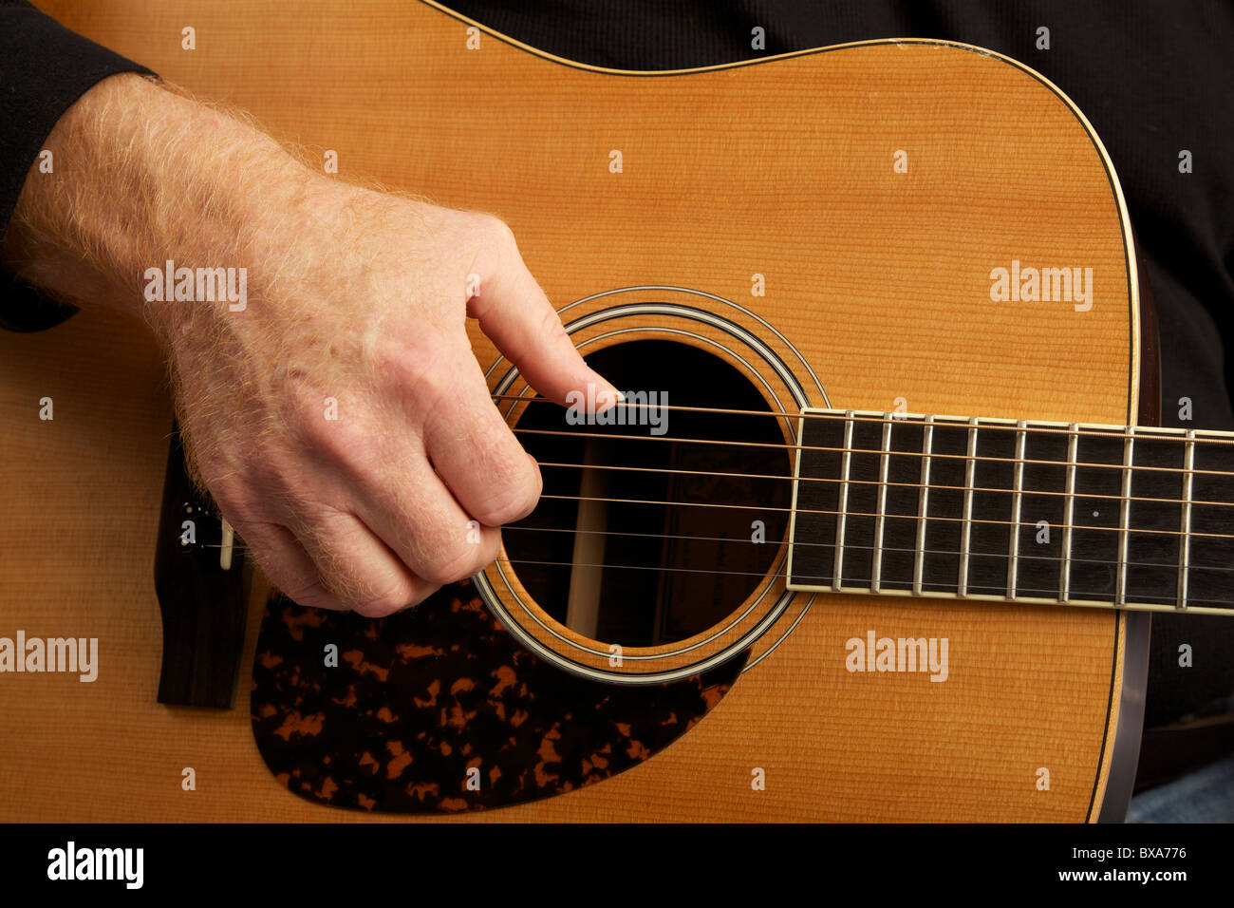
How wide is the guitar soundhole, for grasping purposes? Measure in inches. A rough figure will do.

Roughly 4 inches.

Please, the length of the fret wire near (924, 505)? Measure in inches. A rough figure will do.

Roughly 2 inches.

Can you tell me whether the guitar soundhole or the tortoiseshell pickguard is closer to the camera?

The tortoiseshell pickguard.

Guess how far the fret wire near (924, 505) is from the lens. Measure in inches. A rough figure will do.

Roughly 12 inches.

